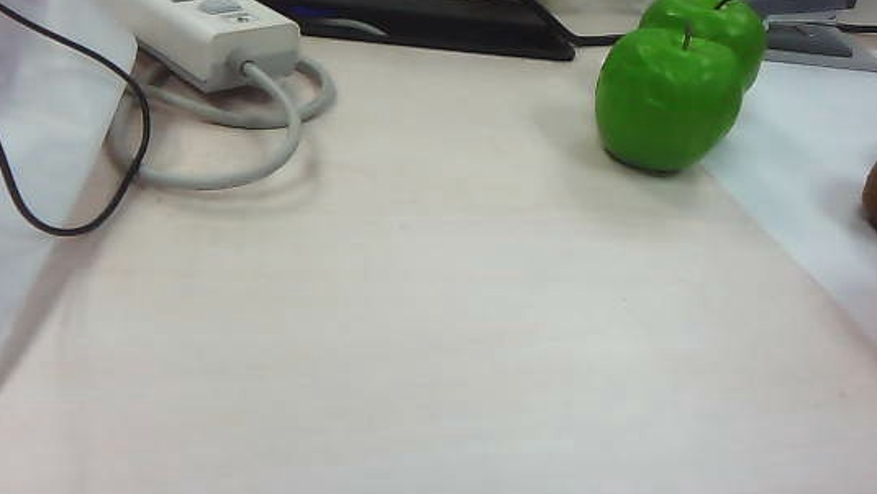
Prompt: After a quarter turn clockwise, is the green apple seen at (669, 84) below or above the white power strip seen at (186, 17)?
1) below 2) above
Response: 1

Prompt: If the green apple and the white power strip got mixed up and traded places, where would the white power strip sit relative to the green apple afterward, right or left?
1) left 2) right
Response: 2

